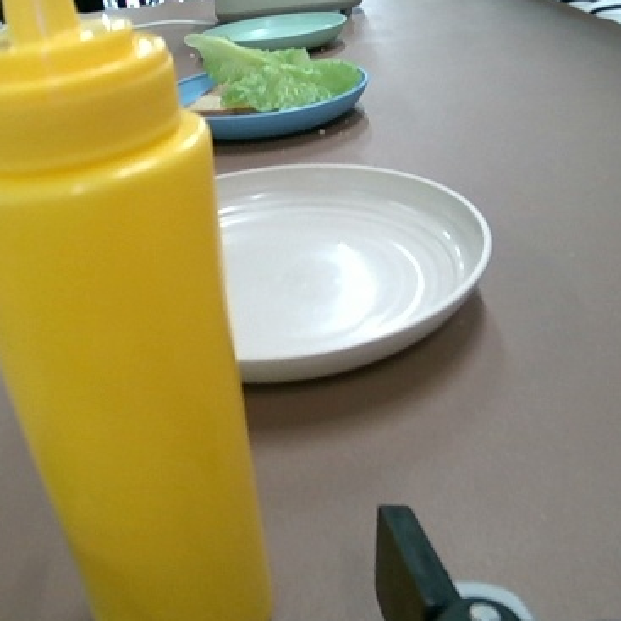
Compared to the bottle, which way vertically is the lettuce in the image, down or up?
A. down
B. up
B
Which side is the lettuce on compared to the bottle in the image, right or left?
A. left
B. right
B
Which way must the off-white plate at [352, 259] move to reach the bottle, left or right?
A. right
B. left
B
